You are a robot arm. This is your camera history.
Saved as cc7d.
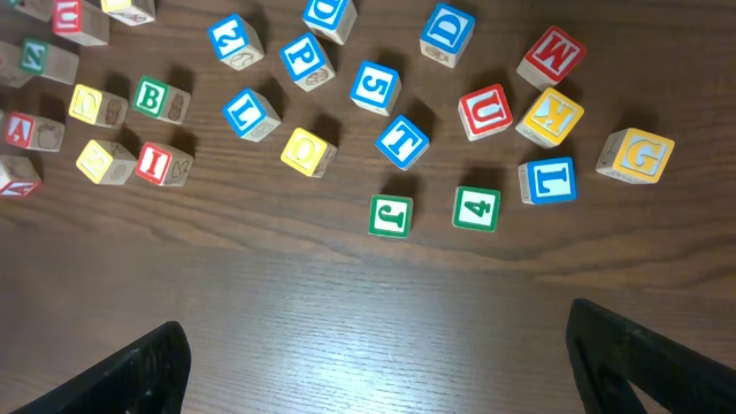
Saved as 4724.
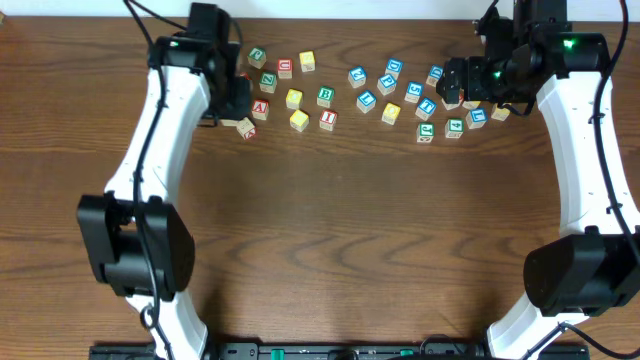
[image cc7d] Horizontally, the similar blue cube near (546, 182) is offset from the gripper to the right.
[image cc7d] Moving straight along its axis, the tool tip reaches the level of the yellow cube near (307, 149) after 21.3 centimeters.
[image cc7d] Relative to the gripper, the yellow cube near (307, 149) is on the left.
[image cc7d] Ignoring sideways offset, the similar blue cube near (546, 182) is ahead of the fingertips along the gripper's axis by 17.5 centimeters.
